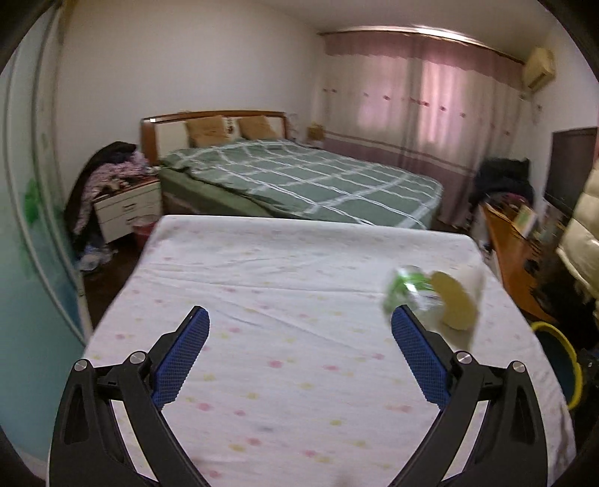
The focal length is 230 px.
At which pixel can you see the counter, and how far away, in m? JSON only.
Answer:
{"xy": [262, 285], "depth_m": 0.280}

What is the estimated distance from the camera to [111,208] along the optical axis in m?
1.312

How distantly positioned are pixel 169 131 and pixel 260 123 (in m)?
1.095

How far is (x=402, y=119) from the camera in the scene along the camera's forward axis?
2.458m

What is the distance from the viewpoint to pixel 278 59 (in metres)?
2.332

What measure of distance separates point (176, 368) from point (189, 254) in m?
0.278

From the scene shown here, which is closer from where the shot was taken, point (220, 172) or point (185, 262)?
point (185, 262)

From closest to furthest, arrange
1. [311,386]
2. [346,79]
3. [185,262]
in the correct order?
1. [311,386]
2. [185,262]
3. [346,79]

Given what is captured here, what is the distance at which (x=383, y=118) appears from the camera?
2621mm

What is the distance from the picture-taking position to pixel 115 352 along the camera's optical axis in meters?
0.163

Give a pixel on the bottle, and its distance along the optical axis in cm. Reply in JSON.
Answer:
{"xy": [406, 296], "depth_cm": 22.2}

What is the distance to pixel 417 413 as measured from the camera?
144 millimetres

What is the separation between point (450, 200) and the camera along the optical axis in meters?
2.371

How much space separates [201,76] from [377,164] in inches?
82.41

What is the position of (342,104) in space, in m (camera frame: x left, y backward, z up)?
(-0.674, -2.887, 2.091)

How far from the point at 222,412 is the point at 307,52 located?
3.928m

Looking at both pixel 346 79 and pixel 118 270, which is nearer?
pixel 118 270

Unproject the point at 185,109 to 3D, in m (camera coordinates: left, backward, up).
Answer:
(1.137, -1.834, 1.391)

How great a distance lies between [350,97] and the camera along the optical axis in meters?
2.771
